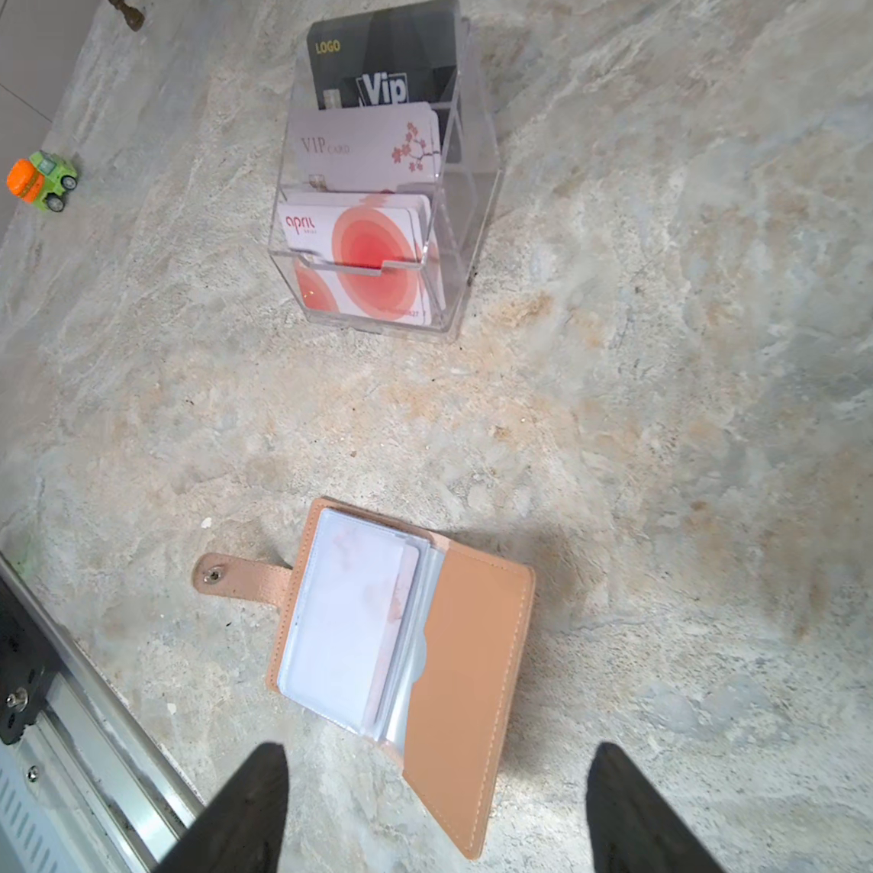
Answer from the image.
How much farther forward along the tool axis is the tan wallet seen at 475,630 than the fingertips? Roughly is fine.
0.11 m

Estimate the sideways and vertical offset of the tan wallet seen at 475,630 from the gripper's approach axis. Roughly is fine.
right 0.02 m; down 0.07 m

